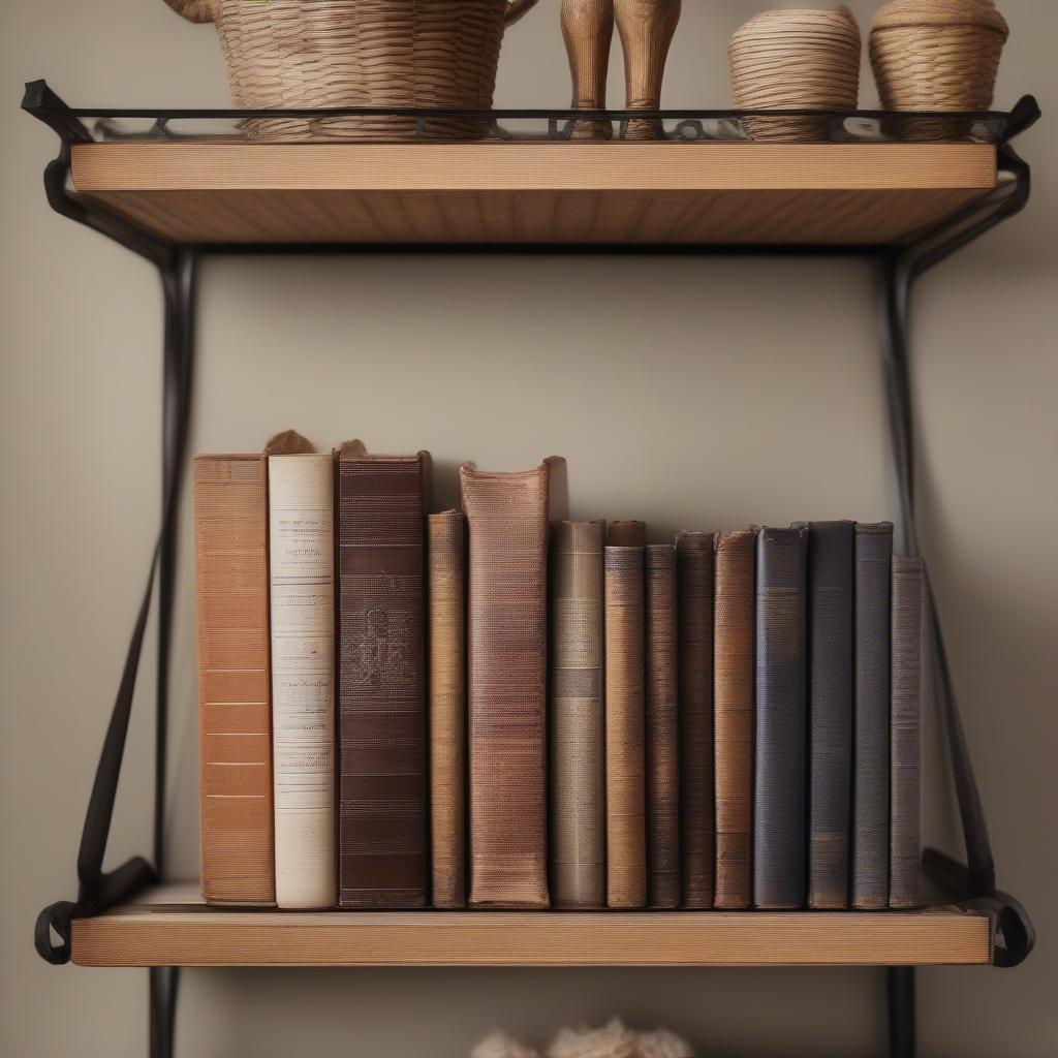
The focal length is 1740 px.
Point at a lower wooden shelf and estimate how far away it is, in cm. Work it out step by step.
Pixel: (523, 935)
Endpoints: (79, 935), (986, 941)
Apparent span = √((986 - 79)² + (941 - 935)²) = 907 px
Real span ≈ 49.0 cm
Depth = focal length × real span / apparent span = 1740 × 49.0 / 907 = 94.0 cm
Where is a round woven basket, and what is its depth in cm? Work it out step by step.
Pixel: (795, 70)
Endpoints: (744, 123), (851, 16)
Apparent span = √((851 - 744)² + (123 - 16)²) = 151 px
Real span ≈ 8.3 cm
Depth = focal length × real span / apparent span = 1740 × 8.3 / 151 = 95.6 cm
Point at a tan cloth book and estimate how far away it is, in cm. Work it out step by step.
Pixel: (232, 679)
Endpoints: (226, 457), (239, 901)
Apparent span = √((239 - 226)² + (901 - 457)²) = 444 px
Real span ≈ 24.5 cm
Depth = focal length × real span / apparent span = 1740 × 24.5 / 444 = 96.0 cm
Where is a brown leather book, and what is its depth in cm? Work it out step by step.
Pixel: (382, 681)
Endpoints: (382, 456), (382, 907)
Apparent span = 907 - 456 = 451 px
Real span ≈ 24.7 cm
Depth = focal length × real span / apparent span = 1740 × 24.7 / 451 = 95.3 cm
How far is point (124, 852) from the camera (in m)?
1.11
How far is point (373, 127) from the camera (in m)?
0.93
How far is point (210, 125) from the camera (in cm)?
95.7
